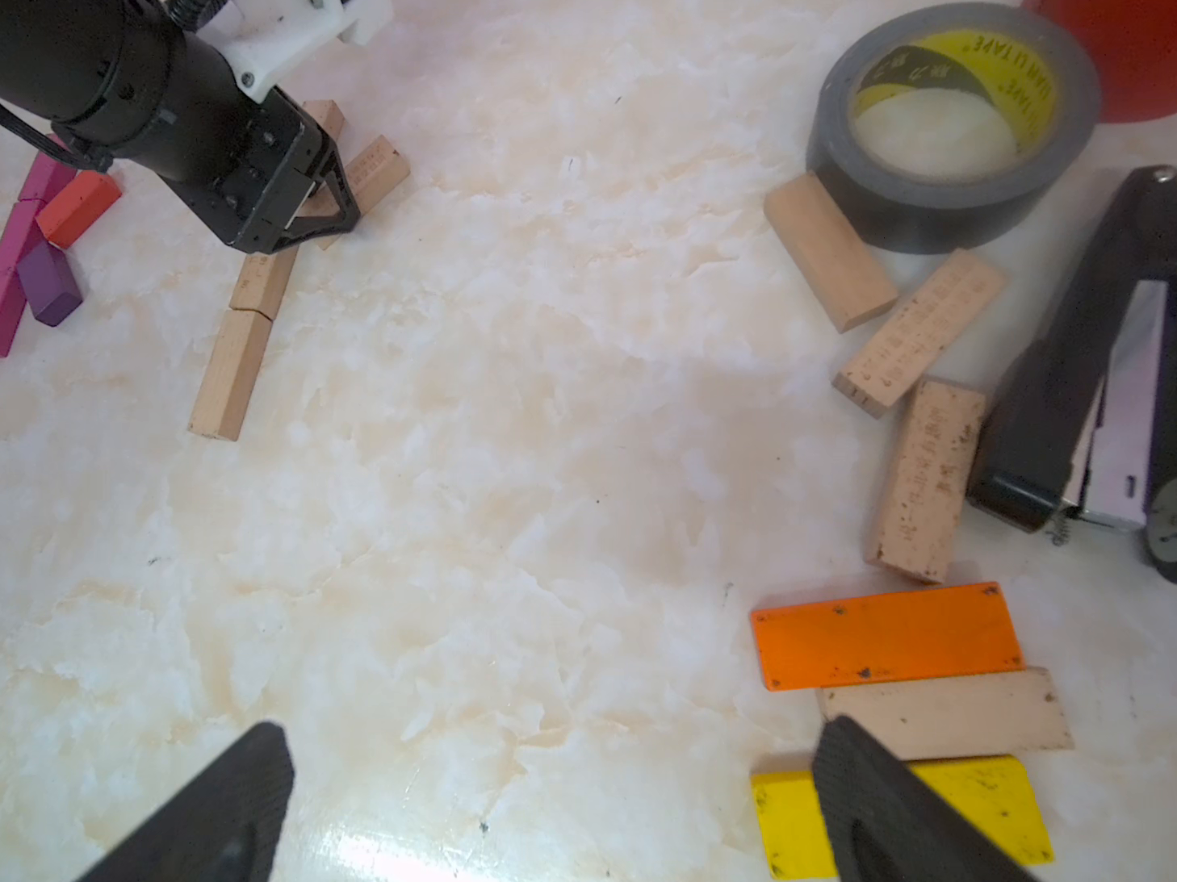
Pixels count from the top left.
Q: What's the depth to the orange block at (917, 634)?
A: About 20.5 centimetres.
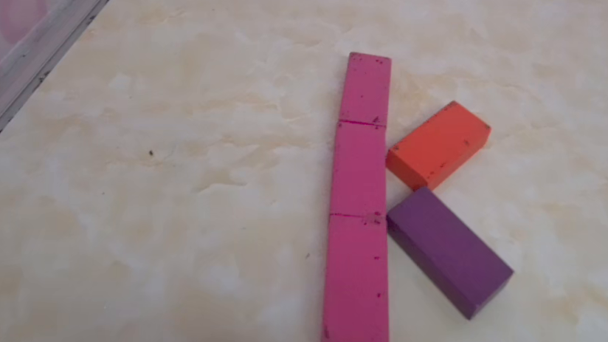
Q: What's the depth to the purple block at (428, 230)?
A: About 24.5 centimetres.
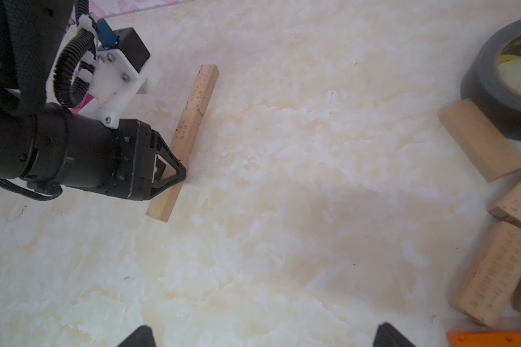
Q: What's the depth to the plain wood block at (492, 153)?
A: About 20.3 centimetres.
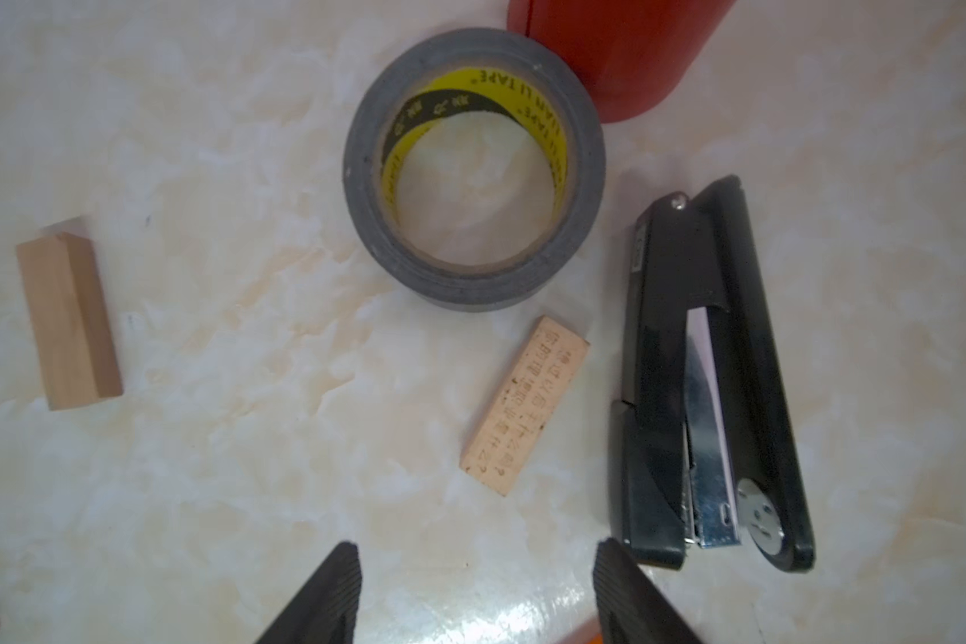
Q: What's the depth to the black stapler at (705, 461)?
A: About 16.1 centimetres.
